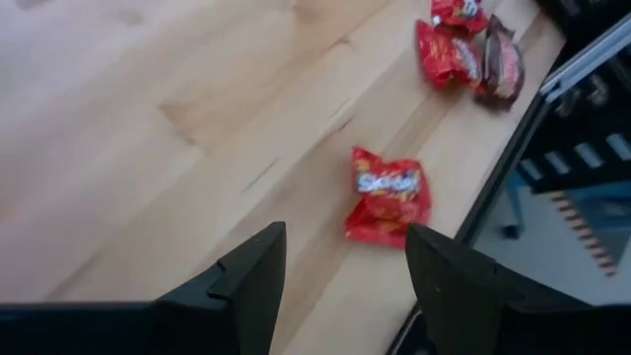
- Say whether the dark brown bar seen at (501,60) is less than 60 cm from the pincer tips. True or false?
- True
